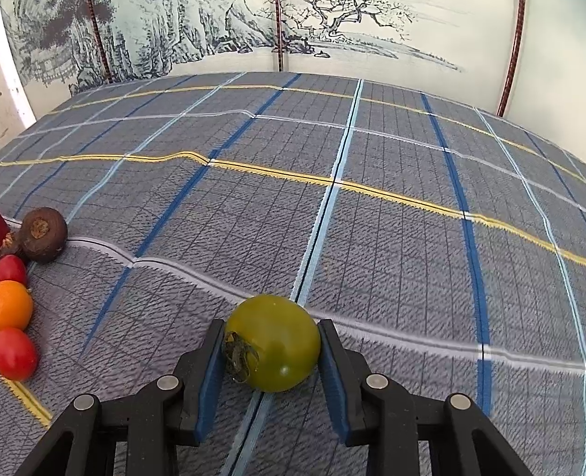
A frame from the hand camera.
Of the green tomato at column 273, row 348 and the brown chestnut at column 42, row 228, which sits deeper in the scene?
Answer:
the brown chestnut
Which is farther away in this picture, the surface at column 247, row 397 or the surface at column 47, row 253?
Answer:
the surface at column 47, row 253
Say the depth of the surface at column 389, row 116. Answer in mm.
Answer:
314 mm
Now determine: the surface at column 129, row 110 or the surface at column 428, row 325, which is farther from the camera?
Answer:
the surface at column 129, row 110
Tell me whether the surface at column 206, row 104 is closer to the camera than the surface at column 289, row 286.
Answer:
no
